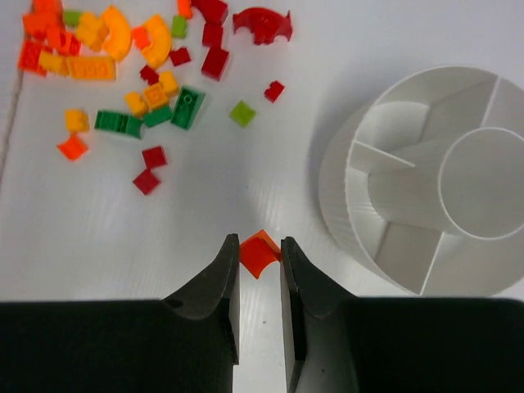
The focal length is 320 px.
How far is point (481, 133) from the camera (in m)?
0.176
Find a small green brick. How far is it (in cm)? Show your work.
Location: (242, 114)
Edges: (234, 107), (250, 120)
Size in the image = √((250 − 234)² + (120 − 107)²) = 21 px
Actual size ≈ 1.7 cm
Distance from the camera = focal length × actual size ÷ size in the image = 320 × 1.7 ÷ 21 = 25.9 cm
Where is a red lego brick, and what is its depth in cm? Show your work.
Location: (217, 56)
Edges: (209, 77), (220, 48)
Size in the image = √((220 − 209)² + (77 − 48)²) = 31 px
Actual size ≈ 2.6 cm
Distance from the camera = focal length × actual size ÷ size in the image = 320 × 2.6 ÷ 31 = 26.8 cm
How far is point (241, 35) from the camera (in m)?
0.274
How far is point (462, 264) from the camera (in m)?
0.242
